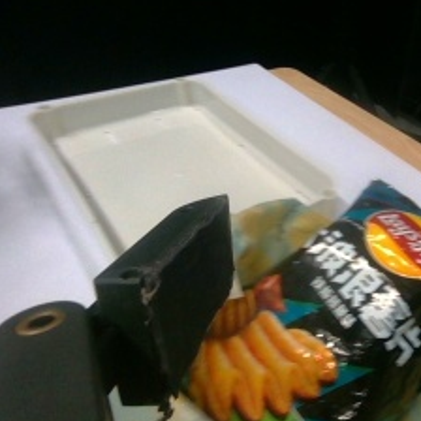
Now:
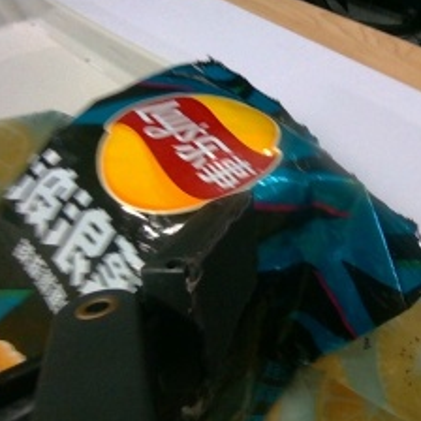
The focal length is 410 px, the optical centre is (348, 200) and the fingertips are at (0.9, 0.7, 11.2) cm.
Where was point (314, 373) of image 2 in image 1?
out of view
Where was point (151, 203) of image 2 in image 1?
[401, 270]
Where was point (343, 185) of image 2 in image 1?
out of view
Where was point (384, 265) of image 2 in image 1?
out of view
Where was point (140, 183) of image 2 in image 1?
[393, 258]
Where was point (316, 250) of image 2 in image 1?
out of view
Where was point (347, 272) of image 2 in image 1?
out of view
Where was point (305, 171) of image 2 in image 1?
out of view
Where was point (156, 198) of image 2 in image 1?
[404, 268]
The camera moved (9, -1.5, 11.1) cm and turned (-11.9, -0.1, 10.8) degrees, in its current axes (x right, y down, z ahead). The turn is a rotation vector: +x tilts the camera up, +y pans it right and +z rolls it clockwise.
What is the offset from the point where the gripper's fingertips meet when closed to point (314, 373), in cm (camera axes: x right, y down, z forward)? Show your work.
Match in image 1: out of view, so can't triangulate
Depth: about 15.5 cm
Right of the camera = (x - centre x) * depth / focal length = (314 - 348) * 15.5 / 410 = -1.3 cm
Down from the camera = (y - centre y) * depth / focal length = (373 - 200) * 15.5 / 410 = 6.5 cm
Offset = (right, down, depth) - fingertips = (-1.3, 6.5, 15.5) - (0.9, 0.7, 11.2) = (-2.2, 5.8, 4.3) cm
Between the fingers? no
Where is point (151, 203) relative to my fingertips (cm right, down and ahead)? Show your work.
Match in image 1: (401, 270)
Lens distortion: small
Corrected for the turn = (401, 270) rotated by (11.9, 0.1, -10.8) degrees = (405, 174)
Shift in x = 405 - 151 = 254 px
Pixels from centre = 405 - 348 = 57 px
Depth = (focal length * move right - pixels from centre * move ahead) / shift = (410 * 9 - 57 * 11.1) / 254 = (3690 - 632.7) / 254 = 3057.3 / 254 = 12.0 cm
Right of the camera = (x - centre x) * depth / focal length = (151 - 348) * 12.0 / 410 = -5.8 cm
Down from the camera = (y - centre y) * depth / focal length = (203 - 200) * 12.0 / 410 = 0.1 cm
Offset = (right, down, depth) - fingertips = (-5.8, 0.1, 12.0) - (0.9, 0.7, 11.2) = (-6.7, -0.6, 0.8) cm
Between the fingers? no
